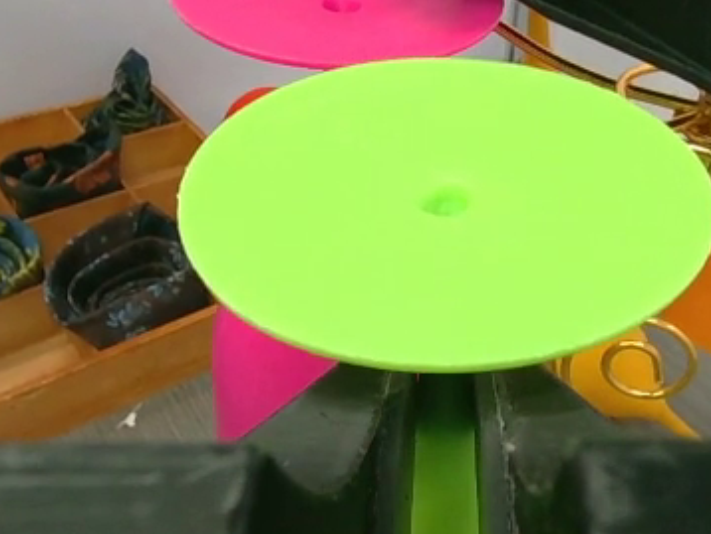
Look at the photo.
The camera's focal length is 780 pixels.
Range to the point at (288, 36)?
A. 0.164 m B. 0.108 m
A

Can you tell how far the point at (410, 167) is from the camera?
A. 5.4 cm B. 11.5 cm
B

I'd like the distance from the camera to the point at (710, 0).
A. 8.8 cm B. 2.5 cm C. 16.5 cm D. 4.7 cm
C

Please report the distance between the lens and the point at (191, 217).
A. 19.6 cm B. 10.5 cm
B

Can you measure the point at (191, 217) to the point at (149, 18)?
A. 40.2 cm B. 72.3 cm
B

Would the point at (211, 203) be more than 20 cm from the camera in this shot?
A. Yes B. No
B

